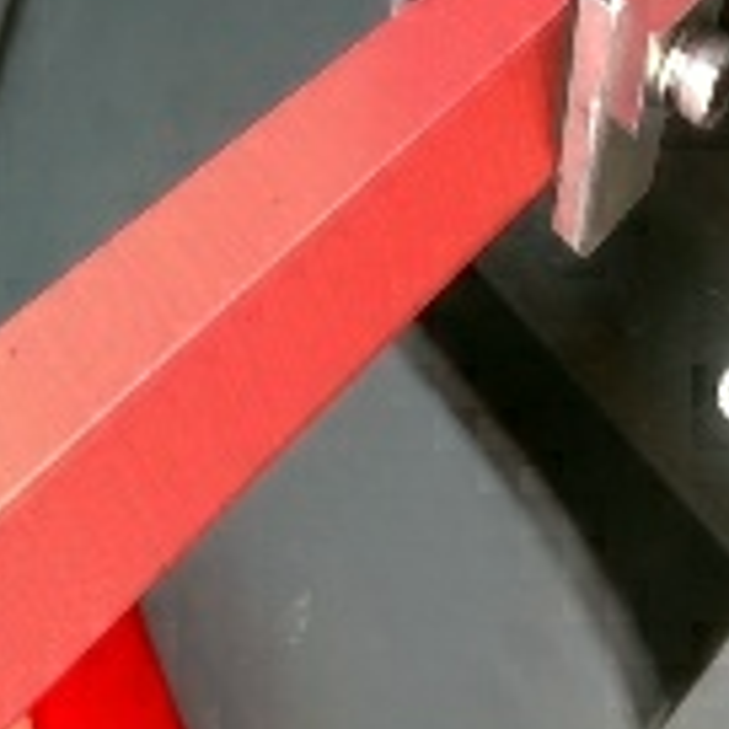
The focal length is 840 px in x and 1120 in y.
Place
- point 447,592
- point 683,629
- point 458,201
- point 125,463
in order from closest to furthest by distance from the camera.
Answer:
point 125,463 → point 458,201 → point 683,629 → point 447,592

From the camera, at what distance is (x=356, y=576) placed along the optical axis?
0.861ft

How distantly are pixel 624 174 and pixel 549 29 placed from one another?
21mm

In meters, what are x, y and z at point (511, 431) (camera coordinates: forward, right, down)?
(0.167, 0.030, 0.010)

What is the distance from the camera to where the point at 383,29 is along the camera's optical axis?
0.421 feet

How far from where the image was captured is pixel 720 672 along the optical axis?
0.195m

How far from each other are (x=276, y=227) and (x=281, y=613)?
18.6 cm

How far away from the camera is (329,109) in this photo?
121mm

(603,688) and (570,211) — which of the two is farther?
(603,688)

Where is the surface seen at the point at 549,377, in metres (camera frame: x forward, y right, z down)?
(0.199, 0.045, 0.002)

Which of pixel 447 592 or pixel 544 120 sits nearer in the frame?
pixel 544 120

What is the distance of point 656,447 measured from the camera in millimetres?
196

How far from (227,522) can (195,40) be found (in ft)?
0.420

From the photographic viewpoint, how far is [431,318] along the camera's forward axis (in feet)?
0.603

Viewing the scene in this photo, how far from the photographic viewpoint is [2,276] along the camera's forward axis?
0.378m

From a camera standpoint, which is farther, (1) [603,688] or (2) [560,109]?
(1) [603,688]

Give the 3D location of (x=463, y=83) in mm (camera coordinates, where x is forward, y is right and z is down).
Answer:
(121, 15, -31)

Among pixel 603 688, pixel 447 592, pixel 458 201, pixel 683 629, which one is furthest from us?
pixel 447 592

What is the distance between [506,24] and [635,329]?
0.090 meters

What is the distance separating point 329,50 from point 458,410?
12.7 centimetres

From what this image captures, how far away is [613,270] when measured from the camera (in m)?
0.201

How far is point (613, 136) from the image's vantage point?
4.93 inches

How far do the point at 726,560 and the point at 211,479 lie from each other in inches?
4.81
